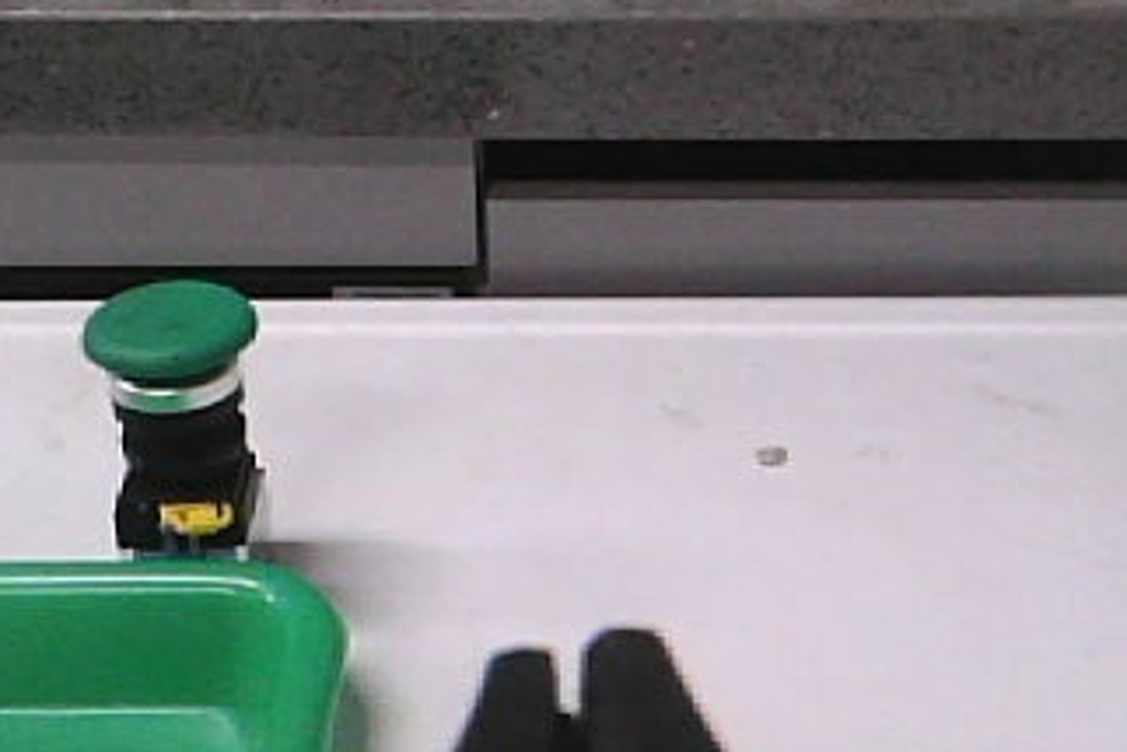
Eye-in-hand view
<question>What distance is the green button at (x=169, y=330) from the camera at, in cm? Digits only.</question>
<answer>38.3</answer>
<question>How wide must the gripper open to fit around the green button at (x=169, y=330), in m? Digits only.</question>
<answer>0.036</answer>
